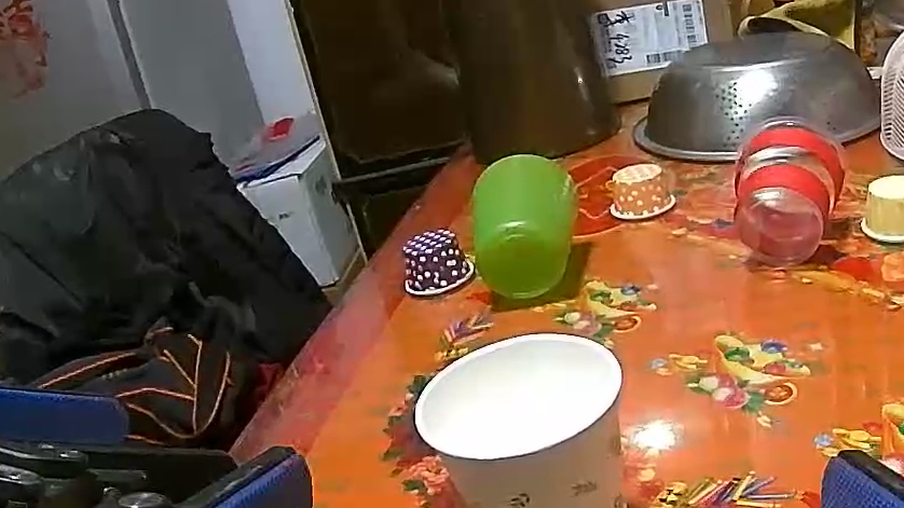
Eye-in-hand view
**Would a gripper moving from the steel colander to the green cup need to go rightward in the frame?
a. no
b. yes**
a

**Switching sharp focus from the green cup to the dark jug, should the focus distance move nearer or farther?
a. nearer
b. farther**
b

**Which side of the green cup is the inner side, facing the steel colander, in the image, left or right?
a. left
b. right**
b

**A rope from the camera is just long enough to reach the green cup. Would it reach the dark jug too?
a. yes
b. no**
b

